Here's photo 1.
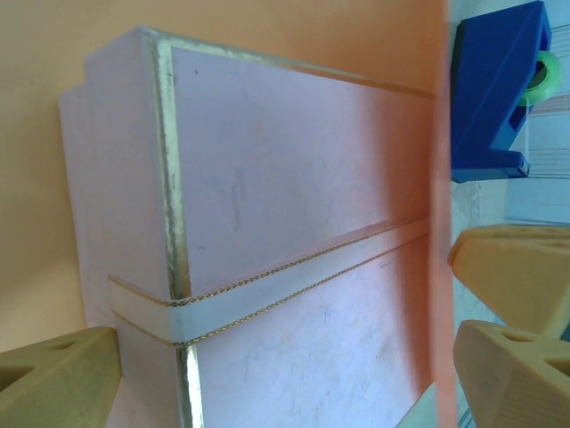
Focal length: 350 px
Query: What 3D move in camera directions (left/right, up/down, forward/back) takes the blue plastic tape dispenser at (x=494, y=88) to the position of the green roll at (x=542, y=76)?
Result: 4.1 centimetres right; 1.0 centimetres up; 0.3 centimetres back.
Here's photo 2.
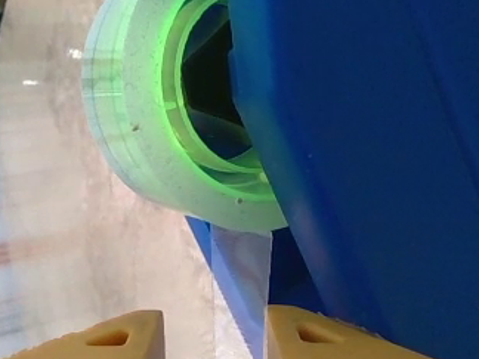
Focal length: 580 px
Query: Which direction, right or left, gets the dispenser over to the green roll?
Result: Left.
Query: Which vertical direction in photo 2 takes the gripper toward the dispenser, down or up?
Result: Up.
